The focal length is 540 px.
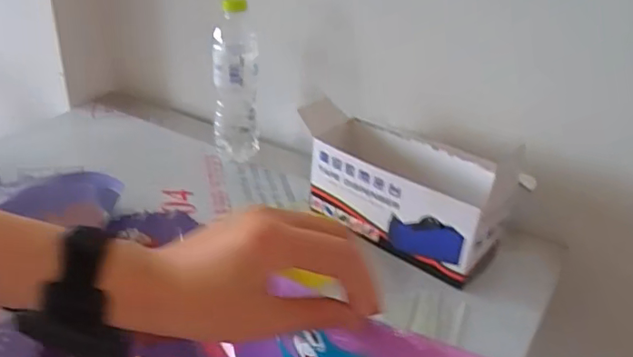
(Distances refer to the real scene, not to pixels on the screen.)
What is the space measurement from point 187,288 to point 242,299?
0.096 ft

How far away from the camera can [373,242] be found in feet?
2.125

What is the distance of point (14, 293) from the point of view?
0.874 feet

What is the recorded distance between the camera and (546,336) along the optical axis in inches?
47.95

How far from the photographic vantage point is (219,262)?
0.894 ft

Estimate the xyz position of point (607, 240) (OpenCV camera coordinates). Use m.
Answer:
(0.523, 0.116, 1.107)

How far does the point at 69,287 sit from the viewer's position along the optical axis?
0.861 feet

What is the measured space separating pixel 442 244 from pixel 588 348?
81.0cm

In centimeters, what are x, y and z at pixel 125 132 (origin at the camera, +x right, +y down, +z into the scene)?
(-31.9, -7.8, 86.7)

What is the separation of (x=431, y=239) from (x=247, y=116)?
330 mm

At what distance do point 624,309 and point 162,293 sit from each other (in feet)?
3.673

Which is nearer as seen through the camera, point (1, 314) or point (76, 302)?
point (76, 302)

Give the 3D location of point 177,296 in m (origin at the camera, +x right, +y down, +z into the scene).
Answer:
(-0.073, 0.062, 0.274)

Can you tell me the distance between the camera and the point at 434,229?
0.589m

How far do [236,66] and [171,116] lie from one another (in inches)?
11.61

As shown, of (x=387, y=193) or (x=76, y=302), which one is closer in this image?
(x=76, y=302)

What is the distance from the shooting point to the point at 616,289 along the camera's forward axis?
1145 mm

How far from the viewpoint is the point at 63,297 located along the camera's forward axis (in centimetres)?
26.3

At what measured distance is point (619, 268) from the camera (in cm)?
112.6

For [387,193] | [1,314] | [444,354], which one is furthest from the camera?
[387,193]

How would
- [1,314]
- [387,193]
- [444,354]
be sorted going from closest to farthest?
[444,354], [1,314], [387,193]

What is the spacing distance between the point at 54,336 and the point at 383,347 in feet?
0.624

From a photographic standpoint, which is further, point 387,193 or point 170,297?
point 387,193
